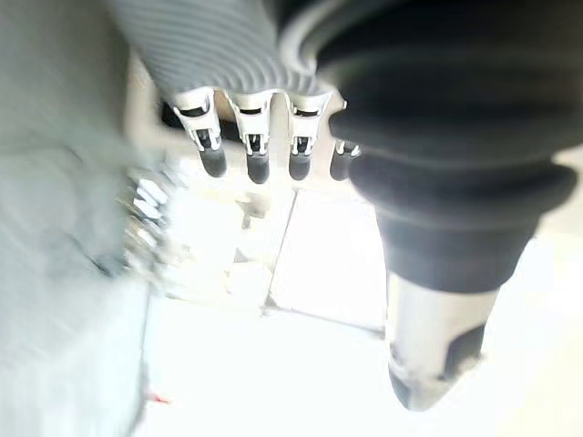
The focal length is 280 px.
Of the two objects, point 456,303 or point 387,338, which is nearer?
point 456,303

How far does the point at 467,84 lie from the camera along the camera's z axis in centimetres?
4.3

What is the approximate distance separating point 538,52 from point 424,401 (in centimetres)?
8.9

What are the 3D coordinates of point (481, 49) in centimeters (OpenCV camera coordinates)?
(2.7, -2.7, 4.0)

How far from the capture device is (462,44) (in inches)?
1.62

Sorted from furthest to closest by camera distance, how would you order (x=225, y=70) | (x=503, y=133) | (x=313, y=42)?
(x=225, y=70)
(x=313, y=42)
(x=503, y=133)

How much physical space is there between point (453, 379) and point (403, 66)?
7.6cm

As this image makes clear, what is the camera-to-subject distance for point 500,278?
59mm

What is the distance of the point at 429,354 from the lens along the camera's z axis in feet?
0.241

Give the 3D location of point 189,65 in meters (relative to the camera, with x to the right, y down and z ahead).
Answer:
(-0.034, -0.056, 0.093)

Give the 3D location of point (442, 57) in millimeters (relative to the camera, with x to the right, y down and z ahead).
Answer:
(22, -27, 43)

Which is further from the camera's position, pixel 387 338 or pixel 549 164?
pixel 387 338

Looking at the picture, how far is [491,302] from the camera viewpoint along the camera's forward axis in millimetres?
63

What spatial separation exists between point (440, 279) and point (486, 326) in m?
0.021

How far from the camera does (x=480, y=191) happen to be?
0.050 m

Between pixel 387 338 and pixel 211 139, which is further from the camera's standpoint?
pixel 211 139

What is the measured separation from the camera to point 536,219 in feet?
0.165

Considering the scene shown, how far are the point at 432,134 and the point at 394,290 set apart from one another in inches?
1.53

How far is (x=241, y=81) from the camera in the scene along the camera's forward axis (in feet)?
0.361

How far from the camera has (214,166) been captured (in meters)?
0.162

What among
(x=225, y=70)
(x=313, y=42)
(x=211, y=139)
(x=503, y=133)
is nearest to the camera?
(x=503, y=133)

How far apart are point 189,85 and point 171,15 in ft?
0.106
